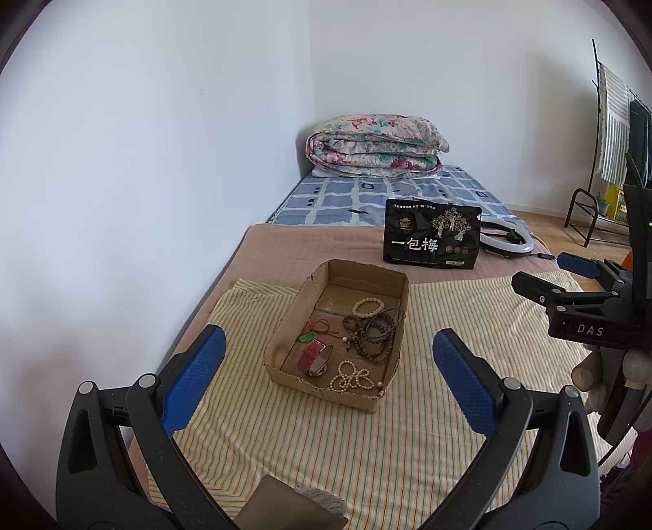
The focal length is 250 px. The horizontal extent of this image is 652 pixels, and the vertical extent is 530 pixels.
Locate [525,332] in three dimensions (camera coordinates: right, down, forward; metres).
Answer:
(0.387, 0.146, 0.358)

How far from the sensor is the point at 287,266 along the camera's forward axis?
58.8 centimetres

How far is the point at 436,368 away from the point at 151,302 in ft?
1.600

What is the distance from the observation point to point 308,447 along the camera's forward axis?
254 millimetres

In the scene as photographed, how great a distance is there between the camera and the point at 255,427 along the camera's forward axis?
10.87 inches

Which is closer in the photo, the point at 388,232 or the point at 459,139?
the point at 388,232

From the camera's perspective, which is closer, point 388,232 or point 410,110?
point 388,232

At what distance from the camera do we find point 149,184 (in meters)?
0.337

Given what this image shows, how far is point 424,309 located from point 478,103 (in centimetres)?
168.0

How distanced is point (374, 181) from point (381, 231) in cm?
58.7

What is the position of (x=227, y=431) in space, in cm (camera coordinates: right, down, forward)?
(-13.8, 24.1, 26.6)

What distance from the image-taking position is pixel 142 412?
0.160 ft

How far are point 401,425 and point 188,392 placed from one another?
1.008 feet

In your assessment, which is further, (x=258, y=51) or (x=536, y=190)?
(x=536, y=190)

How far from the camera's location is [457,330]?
1.297 ft

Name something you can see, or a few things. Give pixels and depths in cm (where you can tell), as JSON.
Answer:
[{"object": "red-corded green pendant", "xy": [309, 336]}, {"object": "cream bead bracelet", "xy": [368, 307]}, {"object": "red-strapped watch", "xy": [315, 358], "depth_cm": 31.4}, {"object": "pale bead strand", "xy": [353, 376]}, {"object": "yellow striped cloth", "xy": [326, 440], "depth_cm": 26.2}, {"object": "jewelry box", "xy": [336, 326], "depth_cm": 42.6}]

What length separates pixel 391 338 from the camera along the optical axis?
38.5 centimetres

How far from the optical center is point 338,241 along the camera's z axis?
2.220 ft
